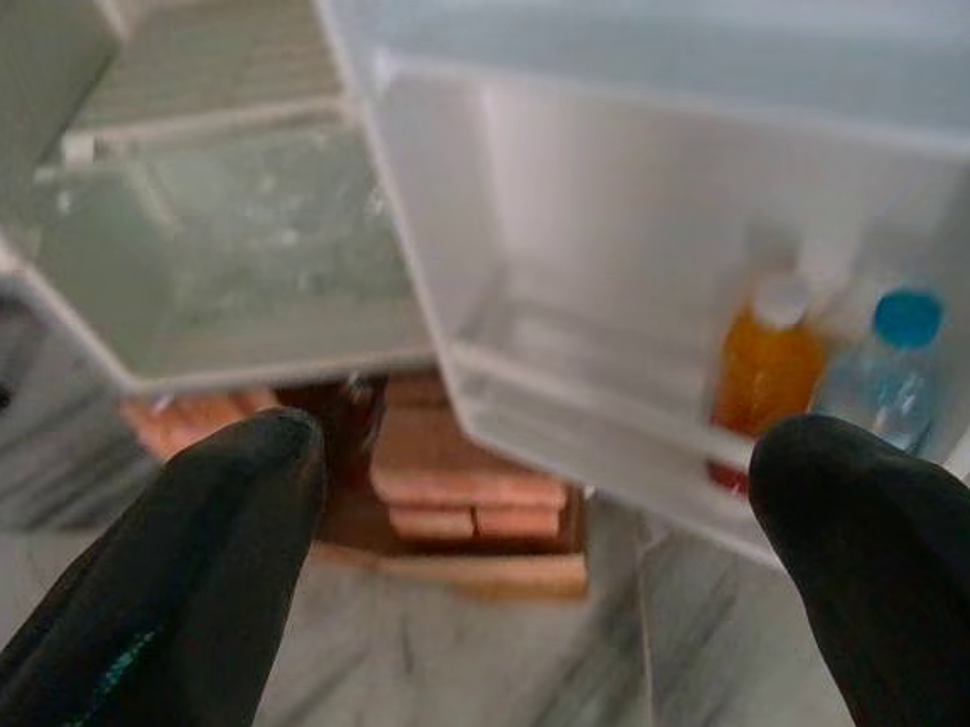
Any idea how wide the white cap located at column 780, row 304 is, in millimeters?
29 mm.
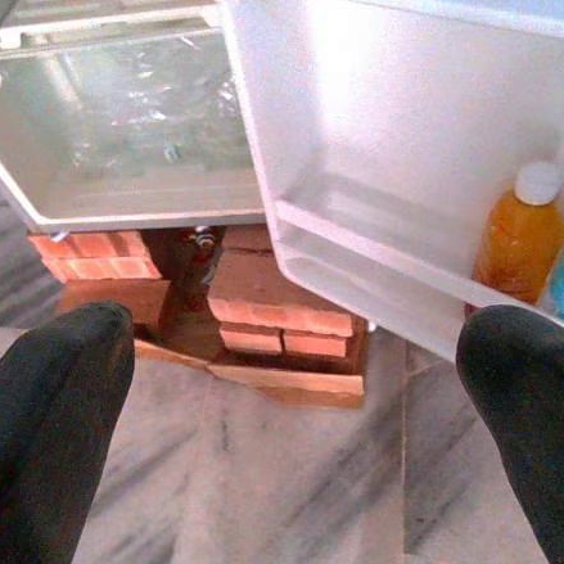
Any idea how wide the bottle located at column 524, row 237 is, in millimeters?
57 mm.
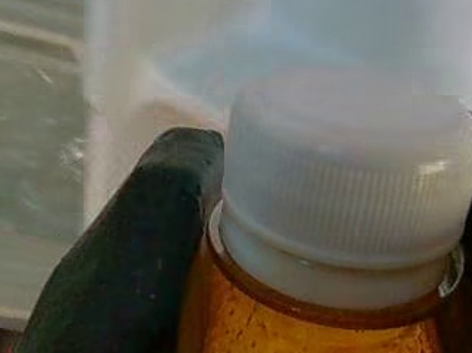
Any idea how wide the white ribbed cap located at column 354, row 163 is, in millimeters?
27 mm.
